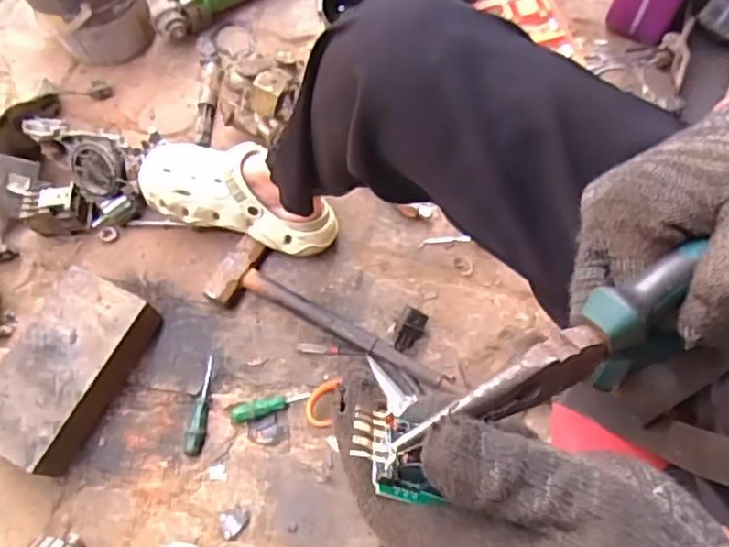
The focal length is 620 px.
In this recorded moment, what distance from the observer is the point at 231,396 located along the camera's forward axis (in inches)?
30.95

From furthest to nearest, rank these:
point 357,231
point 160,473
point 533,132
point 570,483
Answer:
1. point 357,231
2. point 160,473
3. point 533,132
4. point 570,483

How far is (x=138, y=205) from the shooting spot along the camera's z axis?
33.73 inches

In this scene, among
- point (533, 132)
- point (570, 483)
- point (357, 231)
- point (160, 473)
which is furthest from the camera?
point (357, 231)

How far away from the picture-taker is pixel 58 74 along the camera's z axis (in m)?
0.96

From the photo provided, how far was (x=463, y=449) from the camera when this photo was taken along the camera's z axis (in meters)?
0.19

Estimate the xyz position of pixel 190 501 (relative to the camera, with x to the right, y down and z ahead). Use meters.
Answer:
(-0.201, 0.262, 0.739)

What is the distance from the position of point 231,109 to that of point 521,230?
53.0 cm

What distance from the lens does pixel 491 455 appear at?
7.77 inches

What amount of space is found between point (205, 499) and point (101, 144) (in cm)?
46.3

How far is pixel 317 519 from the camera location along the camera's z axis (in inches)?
28.69

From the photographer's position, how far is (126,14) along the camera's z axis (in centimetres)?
89.8

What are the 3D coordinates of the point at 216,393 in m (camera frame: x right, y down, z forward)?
(-0.184, 0.148, 0.789)

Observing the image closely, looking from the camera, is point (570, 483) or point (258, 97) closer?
point (570, 483)

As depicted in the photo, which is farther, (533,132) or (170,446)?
(170,446)

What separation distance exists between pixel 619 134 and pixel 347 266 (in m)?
0.47

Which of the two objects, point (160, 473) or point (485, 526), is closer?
point (485, 526)

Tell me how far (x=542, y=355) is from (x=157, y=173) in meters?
0.67

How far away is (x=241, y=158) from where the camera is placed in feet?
2.57

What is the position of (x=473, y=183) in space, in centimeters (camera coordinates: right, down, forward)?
(7.4, -6.1, 41.6)

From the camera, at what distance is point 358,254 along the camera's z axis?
84.5 cm

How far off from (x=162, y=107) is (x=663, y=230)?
0.84 meters

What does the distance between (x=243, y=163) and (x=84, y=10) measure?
1.121 feet
